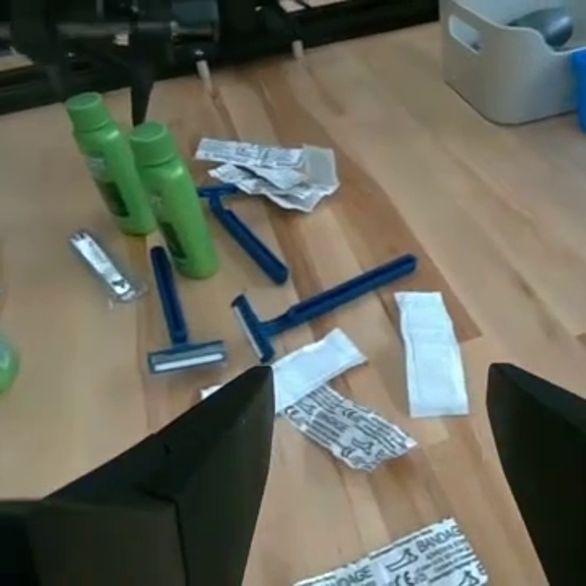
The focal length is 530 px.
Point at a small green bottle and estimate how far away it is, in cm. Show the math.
Location: (103, 144)
Edges: (80, 94), (144, 233)
Apparent size = sqrt((144 - 80)**2 + (233 - 94)**2) = 153 px
Physical size ~ 9.8 cm
Distance = focal length * physical size / apparent size = 530 * 9.8 / 153 = 33.9 cm
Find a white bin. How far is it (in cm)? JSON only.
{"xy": [508, 72], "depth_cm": 41.5}
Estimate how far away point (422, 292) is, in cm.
31.8
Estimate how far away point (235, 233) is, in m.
0.366
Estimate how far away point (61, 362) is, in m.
0.303
